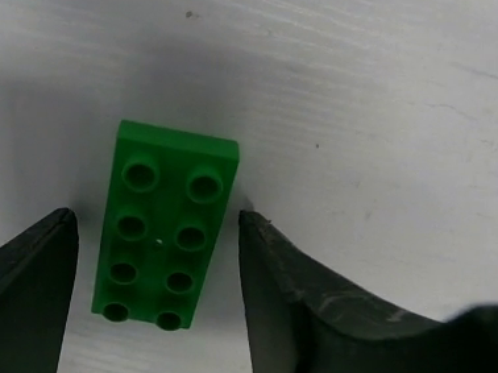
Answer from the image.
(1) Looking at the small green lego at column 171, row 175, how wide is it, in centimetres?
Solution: 3.1 centimetres.
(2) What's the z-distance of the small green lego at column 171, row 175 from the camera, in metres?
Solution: 0.131 metres.
